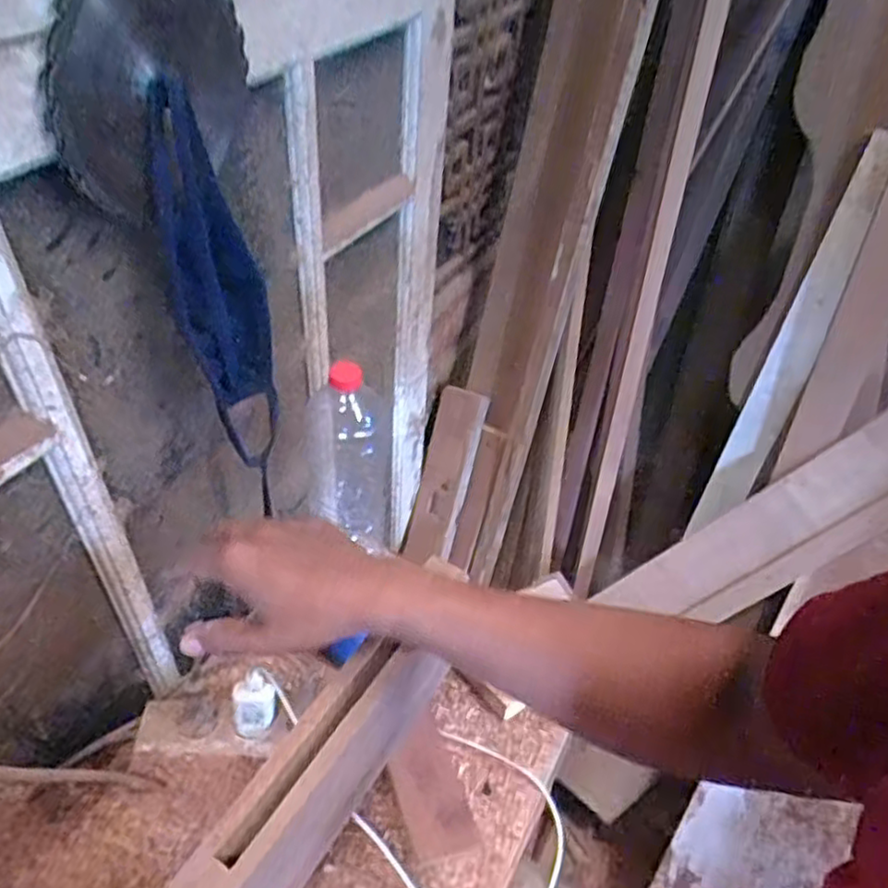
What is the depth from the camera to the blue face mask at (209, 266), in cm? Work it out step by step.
Edges: (168, 74), (270, 515)
Real size parallel to the image plane ≈ 37.3 cm
Apparent size = √((270 − 168)² + (515 − 74)²) = 453 px
Focal length ≈ 710 px
Distance from the camera = focal length × real size ÷ apparent size = 710 × 37.3 ÷ 453 = 58.5 cm
